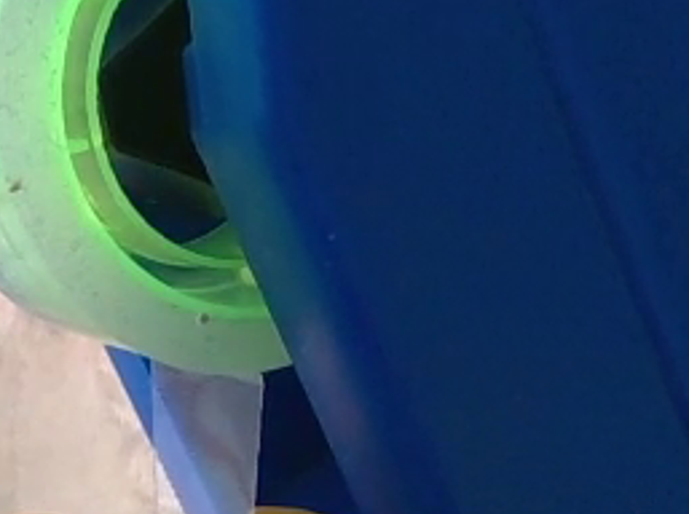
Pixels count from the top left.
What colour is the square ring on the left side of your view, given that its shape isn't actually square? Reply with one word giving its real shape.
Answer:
Round
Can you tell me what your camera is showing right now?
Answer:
A close-up of a translucent roll with a bright green inner ring, partly hidden by a large blue surface, with a pale beige surface at the lower left.
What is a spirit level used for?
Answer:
A spirit level is used to check whether a surface is perfectly horizontal or vertical.
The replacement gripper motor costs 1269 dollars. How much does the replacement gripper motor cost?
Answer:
The replacement gripper motor costs 1269 dollars.
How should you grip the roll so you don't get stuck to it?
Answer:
By its flat sides
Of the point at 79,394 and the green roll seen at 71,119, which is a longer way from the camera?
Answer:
point at 79,394
